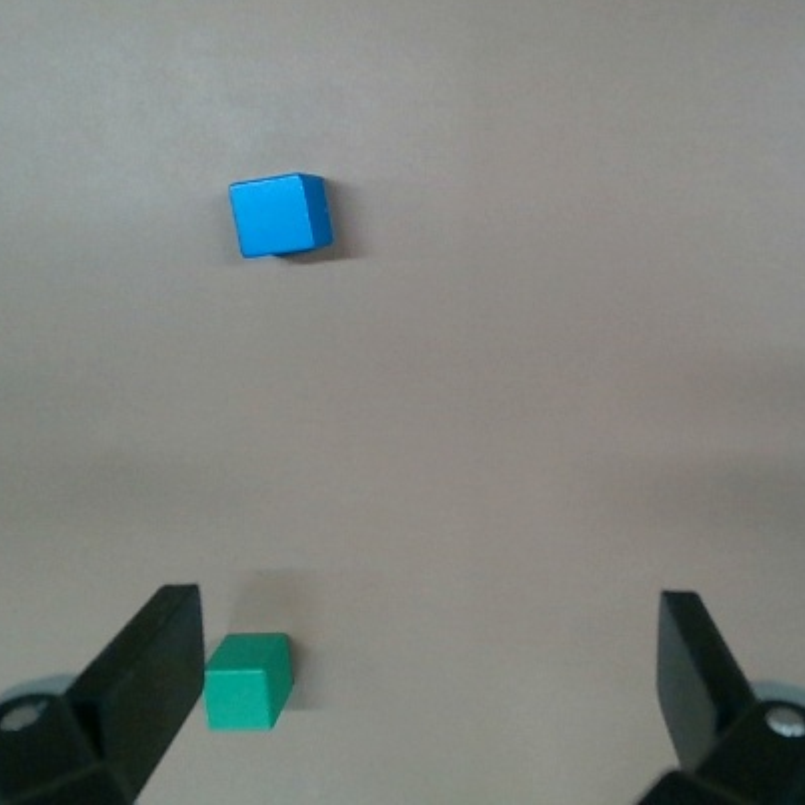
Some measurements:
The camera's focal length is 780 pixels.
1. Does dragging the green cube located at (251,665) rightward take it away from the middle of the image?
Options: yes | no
no
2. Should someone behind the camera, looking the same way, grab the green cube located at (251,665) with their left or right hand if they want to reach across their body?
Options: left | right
right
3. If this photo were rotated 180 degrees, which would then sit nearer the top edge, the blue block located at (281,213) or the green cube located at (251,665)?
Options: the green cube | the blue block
the green cube
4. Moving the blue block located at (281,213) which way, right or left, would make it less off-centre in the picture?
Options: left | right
right
